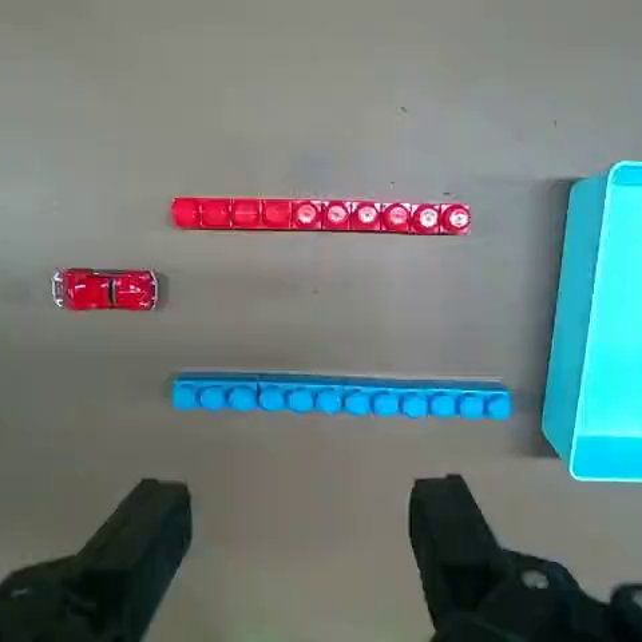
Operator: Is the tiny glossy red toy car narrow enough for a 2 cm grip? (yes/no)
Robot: No.
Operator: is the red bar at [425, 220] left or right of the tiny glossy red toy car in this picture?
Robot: Right.
